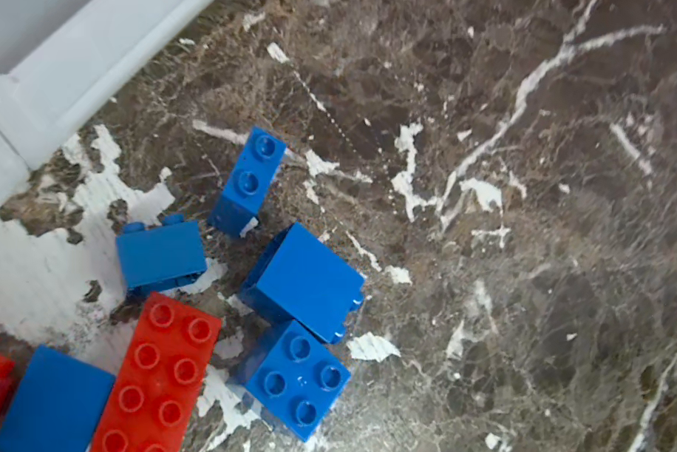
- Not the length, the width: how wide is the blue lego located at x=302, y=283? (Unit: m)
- 0.043 m
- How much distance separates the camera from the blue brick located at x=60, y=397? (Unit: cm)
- 18.6 cm
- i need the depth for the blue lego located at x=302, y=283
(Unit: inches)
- 8.0 in
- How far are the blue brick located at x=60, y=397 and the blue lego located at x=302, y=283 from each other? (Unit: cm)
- 10.1 cm
